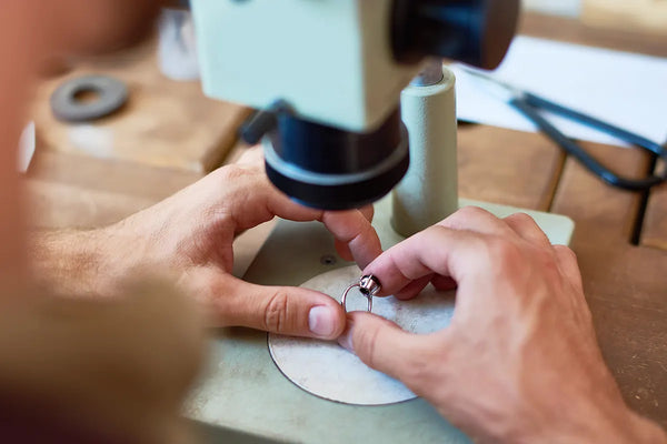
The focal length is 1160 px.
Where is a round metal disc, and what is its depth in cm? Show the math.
Location: (342, 364)
Endpoints: (289, 377), (451, 295)
Size in pixels = sqrt((451 - 289)**2 + (377 - 295)**2) = 182 px
Physical size ~ 9.1 cm
Distance from the camera = focal length * physical size / size in pixels = 1160 * 9.1 / 182 = 58.0 cm
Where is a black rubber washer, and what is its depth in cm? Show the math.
Location: (91, 108)
Endpoints: (51, 106), (127, 90)
Size in pixels = sqrt((127 - 51)**2 + (106 - 90)**2) = 78 px
Physical size ~ 5.2 cm
Distance from the camera = focal length * physical size / size in pixels = 1160 * 5.2 / 78 = 77.3 cm
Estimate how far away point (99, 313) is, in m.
0.425
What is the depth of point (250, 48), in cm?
47.8
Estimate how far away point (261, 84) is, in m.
0.483
